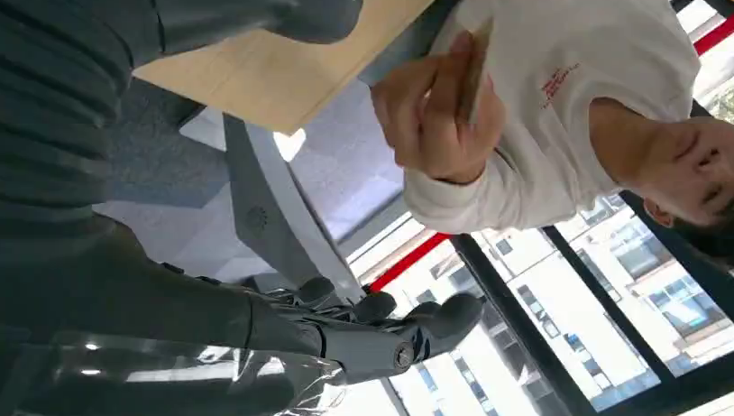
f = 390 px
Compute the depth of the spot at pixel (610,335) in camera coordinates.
Estimated at 113.2 in.
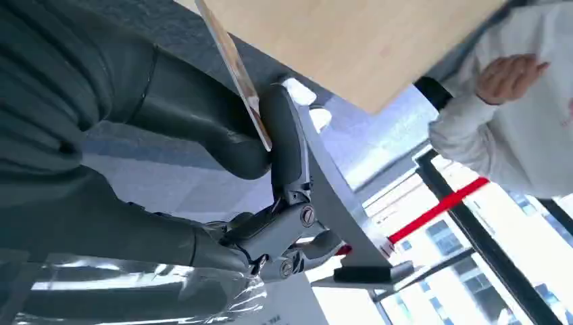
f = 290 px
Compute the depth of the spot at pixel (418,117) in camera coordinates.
Estimated at 103.8 in.
